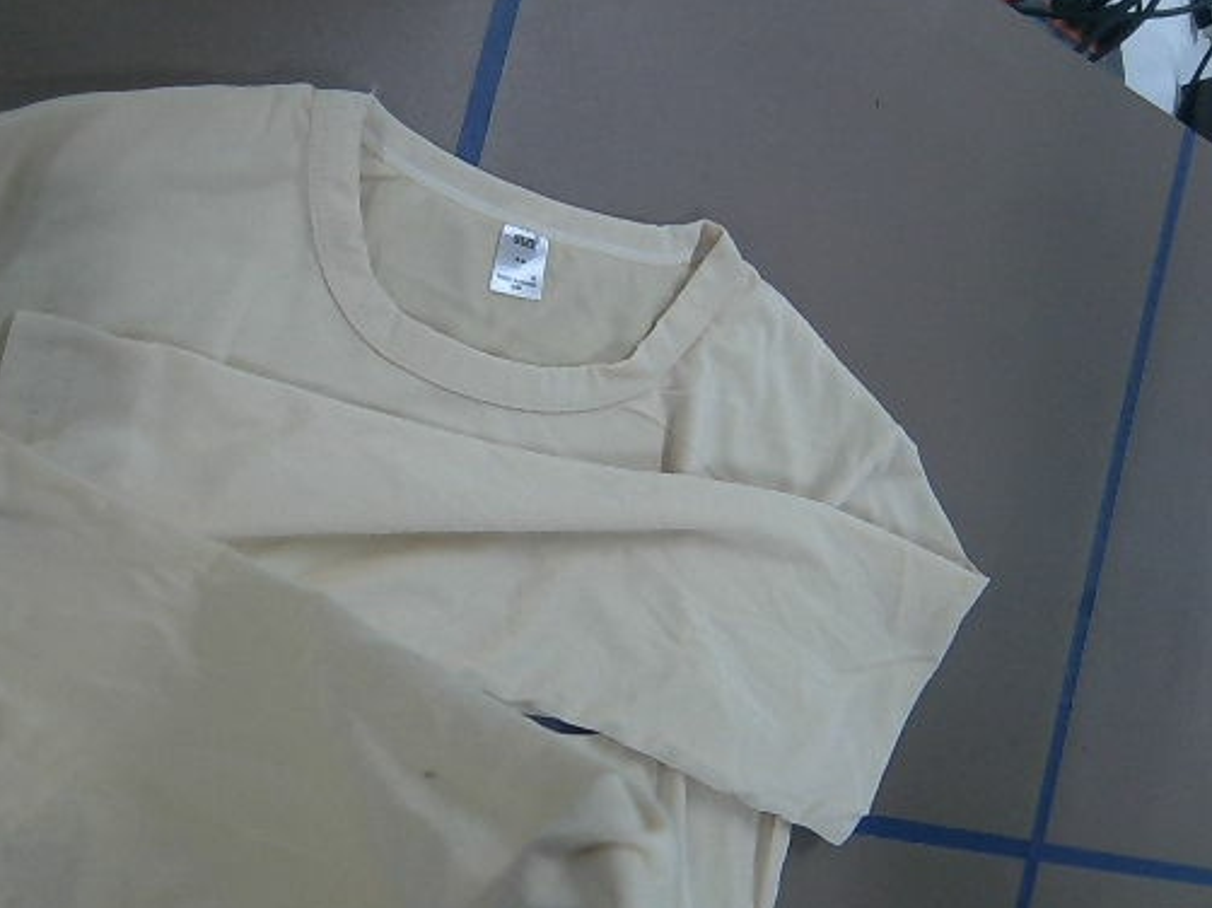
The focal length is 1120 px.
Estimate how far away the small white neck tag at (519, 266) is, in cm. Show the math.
Physical span ≈ 2.6 cm
Edge pixels: (515, 296), (524, 229)
Apparent span = √((524 − 515)² + (296 − 229)²) = 68 px
Depth = focal length × physical span ÷ apparent span = 1120 × 2.6 ÷ 68 = 42.8 cm
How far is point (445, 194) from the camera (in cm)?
41.6
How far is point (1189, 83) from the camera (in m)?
0.75
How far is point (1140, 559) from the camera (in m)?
0.61
